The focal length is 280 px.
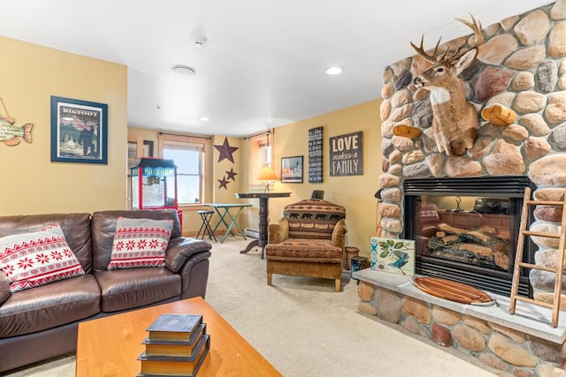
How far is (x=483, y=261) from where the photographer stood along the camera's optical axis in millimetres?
2184

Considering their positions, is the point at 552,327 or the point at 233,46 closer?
the point at 552,327

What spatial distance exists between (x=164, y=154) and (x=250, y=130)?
1872 millimetres

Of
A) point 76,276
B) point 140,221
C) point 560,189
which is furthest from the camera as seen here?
point 140,221

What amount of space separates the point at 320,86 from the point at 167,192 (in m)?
3.23

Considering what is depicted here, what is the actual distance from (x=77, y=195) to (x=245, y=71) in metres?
2.02

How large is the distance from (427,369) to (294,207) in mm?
2375

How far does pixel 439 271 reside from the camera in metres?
2.38

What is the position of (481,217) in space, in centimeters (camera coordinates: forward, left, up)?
(223, -158, -23)

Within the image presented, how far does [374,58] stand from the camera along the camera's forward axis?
2605 mm

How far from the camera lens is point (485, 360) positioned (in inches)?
69.6

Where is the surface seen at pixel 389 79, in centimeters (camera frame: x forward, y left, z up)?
(274, -104, 107)

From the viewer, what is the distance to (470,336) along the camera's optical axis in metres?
1.83

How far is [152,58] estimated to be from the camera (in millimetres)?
2619

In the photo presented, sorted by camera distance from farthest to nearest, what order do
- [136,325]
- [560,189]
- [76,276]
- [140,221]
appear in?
[140,221] > [76,276] > [560,189] > [136,325]

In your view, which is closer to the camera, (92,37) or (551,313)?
(551,313)

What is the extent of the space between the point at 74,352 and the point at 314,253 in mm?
2093

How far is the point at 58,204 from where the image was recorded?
8.36ft

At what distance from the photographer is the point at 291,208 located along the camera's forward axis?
3816 mm

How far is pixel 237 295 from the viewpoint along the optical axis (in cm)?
288

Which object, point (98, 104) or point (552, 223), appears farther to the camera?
point (98, 104)

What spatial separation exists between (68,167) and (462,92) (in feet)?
11.1

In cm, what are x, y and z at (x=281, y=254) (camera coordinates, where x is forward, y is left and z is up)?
(311, 1, -73)
